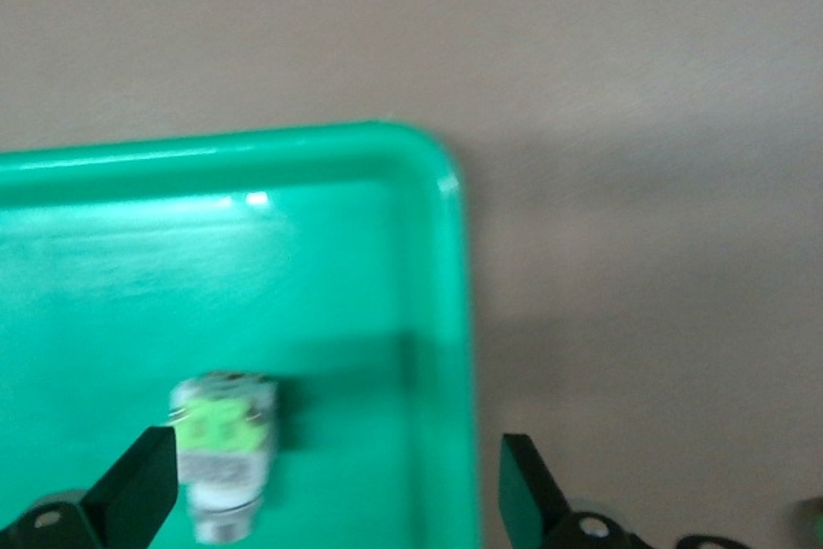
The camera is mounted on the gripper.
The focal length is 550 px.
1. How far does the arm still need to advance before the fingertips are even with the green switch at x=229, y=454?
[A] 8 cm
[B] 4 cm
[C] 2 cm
[B]
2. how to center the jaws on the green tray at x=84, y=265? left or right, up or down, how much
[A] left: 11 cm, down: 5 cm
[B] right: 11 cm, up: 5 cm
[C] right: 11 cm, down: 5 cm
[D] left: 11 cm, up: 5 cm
[D]
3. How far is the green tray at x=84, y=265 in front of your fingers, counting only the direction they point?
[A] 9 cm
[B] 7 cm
[B]
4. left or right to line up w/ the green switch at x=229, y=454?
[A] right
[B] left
[B]
